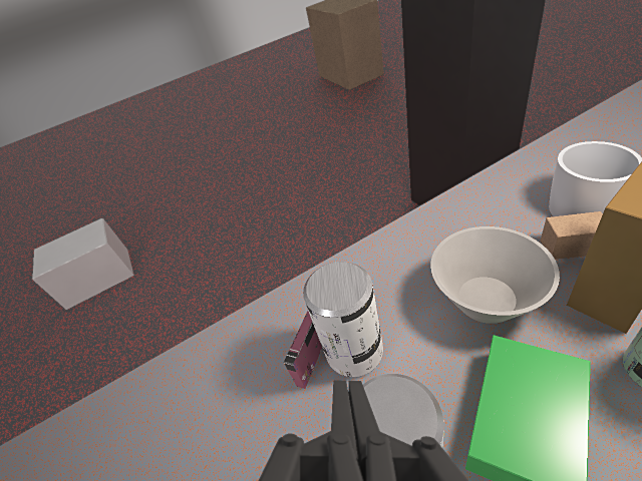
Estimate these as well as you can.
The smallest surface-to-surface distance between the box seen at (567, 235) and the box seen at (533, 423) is 15.4 cm.
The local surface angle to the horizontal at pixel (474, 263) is 63°.
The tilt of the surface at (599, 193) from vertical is 1°.
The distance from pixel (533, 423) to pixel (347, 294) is 18.6 cm.
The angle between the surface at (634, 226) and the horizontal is 90°.
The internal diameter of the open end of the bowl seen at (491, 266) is 11.8 cm.
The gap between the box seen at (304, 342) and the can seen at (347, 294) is 0.6 cm.
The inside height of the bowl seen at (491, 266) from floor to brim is 5.6 cm.
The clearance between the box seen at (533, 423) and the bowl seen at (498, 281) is 1.7 cm.
